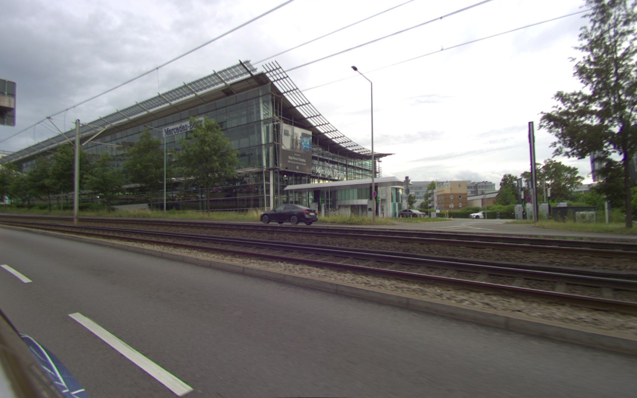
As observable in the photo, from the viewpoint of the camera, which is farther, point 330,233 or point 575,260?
point 330,233

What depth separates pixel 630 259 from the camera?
22.0ft

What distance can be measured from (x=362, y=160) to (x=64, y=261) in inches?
2826

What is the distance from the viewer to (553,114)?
1896cm

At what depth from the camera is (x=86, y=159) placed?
60.8 m

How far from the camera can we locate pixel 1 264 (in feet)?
27.2

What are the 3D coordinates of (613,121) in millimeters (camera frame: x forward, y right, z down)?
(19624, 17799, -4388)

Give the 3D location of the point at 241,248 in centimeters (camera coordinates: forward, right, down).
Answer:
(1145, -249, 169)

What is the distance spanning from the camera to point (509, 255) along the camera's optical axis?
7728mm

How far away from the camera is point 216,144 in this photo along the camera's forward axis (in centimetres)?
3947

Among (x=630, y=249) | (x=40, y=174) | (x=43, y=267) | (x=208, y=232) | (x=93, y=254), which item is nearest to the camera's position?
(x=630, y=249)

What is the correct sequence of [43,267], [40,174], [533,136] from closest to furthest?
[43,267], [533,136], [40,174]

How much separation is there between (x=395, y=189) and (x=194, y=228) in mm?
55009

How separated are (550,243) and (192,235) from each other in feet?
43.9

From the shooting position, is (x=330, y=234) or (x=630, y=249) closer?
(x=630, y=249)

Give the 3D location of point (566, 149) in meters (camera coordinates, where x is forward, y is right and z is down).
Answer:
(19.81, 15.11, -2.82)

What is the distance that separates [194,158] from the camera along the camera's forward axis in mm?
39013

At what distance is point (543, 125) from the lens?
2048cm

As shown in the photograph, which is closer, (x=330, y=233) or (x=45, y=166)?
(x=330, y=233)

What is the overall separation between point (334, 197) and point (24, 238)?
56.1 meters

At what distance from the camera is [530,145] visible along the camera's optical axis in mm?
27130

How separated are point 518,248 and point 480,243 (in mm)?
866

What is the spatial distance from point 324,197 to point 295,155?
43.1 ft
